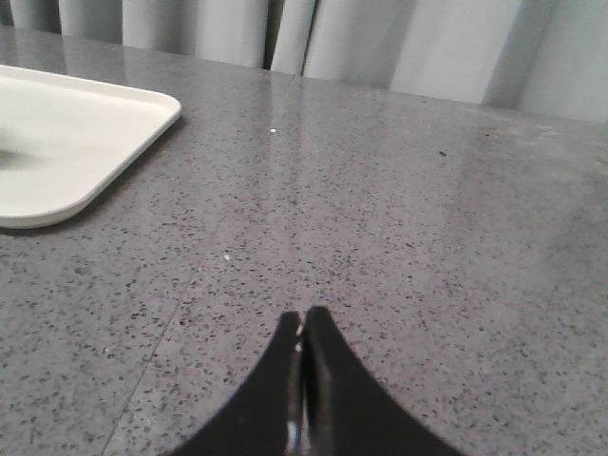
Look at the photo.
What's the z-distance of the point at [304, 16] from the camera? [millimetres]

~575 mm

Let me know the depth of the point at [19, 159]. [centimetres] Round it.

~33 cm

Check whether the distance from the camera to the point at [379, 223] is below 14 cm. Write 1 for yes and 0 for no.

0

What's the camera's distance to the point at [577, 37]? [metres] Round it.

~0.58 m

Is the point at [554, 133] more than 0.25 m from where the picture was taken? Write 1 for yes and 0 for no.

1

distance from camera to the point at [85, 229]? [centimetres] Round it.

~27 cm

